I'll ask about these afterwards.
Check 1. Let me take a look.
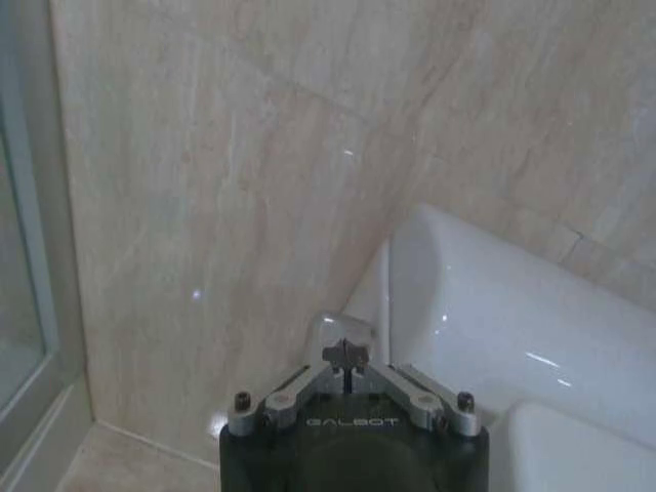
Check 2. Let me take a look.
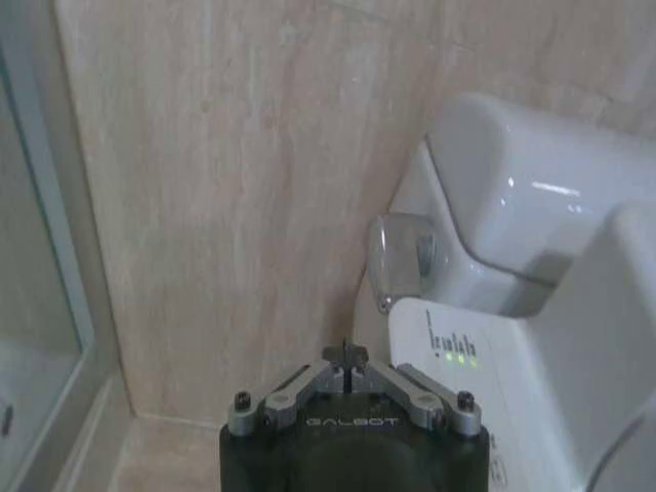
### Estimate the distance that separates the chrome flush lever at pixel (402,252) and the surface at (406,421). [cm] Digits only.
16.3

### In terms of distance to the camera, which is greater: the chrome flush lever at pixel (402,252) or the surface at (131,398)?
surface at (131,398)

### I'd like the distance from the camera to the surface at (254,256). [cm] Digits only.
46.7

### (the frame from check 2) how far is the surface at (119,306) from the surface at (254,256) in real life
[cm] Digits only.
23.1

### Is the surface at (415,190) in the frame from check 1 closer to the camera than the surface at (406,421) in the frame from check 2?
no

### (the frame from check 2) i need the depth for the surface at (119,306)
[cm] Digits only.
51.1

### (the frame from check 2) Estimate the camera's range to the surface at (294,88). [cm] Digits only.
35.8

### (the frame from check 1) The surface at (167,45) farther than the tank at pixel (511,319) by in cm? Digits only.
10.0

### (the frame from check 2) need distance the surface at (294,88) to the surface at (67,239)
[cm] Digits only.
30.6

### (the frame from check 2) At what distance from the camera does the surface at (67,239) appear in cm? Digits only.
40.0

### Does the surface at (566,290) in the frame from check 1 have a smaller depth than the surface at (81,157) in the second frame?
yes

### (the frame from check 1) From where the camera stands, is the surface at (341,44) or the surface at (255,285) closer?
surface at (341,44)

